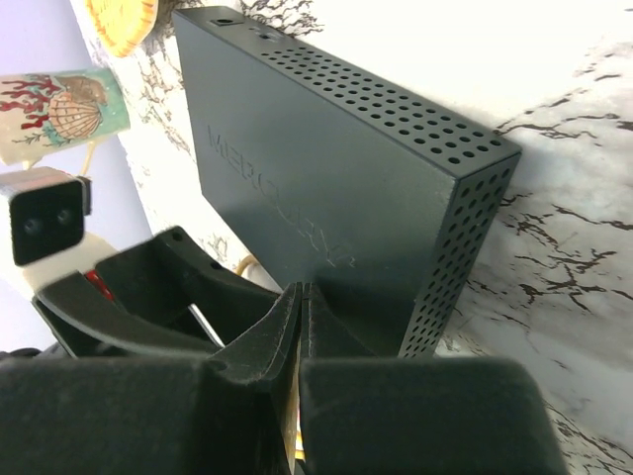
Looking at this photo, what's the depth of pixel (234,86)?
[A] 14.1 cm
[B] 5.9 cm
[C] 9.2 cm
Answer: A
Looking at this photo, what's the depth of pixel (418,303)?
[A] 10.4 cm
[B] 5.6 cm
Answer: A
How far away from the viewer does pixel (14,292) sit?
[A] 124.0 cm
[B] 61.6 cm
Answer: B
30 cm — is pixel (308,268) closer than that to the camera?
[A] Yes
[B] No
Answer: A
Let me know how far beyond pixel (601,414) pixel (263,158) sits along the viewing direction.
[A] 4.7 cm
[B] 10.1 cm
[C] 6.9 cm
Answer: A
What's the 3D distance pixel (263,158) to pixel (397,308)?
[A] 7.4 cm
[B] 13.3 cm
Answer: A
